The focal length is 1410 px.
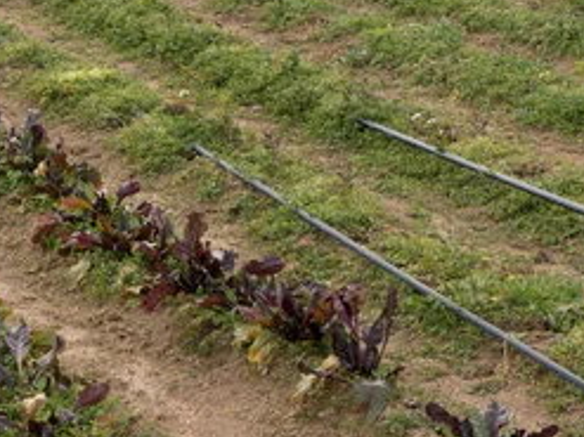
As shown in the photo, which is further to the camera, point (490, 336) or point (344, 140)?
point (344, 140)

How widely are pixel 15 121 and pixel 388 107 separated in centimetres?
244

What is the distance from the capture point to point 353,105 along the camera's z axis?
28.1 feet

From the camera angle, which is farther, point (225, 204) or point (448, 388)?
point (225, 204)

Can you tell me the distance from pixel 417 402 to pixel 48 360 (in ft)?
5.15

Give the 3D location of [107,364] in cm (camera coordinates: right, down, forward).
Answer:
(-84, 67, 643)

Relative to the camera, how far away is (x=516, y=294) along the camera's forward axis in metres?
6.55

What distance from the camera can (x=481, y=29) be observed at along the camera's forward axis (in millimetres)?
9875

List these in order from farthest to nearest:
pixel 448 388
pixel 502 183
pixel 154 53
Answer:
pixel 154 53 > pixel 502 183 > pixel 448 388

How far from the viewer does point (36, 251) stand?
7.44 m

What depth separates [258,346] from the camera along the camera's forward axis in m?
6.15

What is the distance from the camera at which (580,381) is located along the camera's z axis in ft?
19.2

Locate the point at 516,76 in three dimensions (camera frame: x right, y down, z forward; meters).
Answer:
(1.42, -0.90, 8.92)

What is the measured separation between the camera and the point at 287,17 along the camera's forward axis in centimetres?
1027

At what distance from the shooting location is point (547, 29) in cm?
956

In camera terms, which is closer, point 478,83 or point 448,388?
point 448,388

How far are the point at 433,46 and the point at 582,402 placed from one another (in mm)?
4106

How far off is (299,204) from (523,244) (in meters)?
1.20

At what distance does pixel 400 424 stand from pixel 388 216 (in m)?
1.91

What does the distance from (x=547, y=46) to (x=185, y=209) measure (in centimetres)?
307

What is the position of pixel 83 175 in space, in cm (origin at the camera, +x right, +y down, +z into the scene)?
(-113, -23, 760)

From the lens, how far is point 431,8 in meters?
10.3

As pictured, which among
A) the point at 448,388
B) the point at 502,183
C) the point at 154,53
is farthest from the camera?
the point at 154,53
